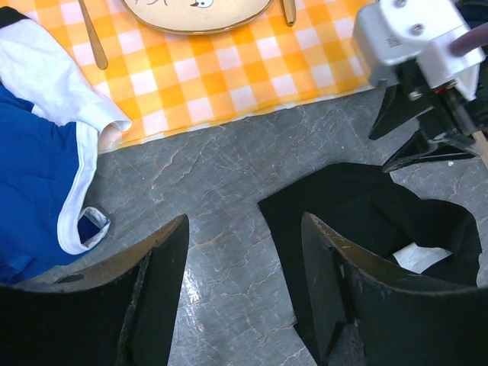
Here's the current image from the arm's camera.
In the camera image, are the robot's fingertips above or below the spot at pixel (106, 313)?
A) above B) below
A)

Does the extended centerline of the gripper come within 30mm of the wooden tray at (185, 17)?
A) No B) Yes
A)

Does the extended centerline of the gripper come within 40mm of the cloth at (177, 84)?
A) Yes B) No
B)

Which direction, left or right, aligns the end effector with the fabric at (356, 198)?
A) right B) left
A)

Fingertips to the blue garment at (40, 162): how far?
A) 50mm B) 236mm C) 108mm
B)

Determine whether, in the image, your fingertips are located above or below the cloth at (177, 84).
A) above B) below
B)

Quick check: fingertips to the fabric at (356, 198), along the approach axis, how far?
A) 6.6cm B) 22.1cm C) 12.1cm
C)

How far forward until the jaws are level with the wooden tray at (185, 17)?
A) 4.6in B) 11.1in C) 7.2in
B)

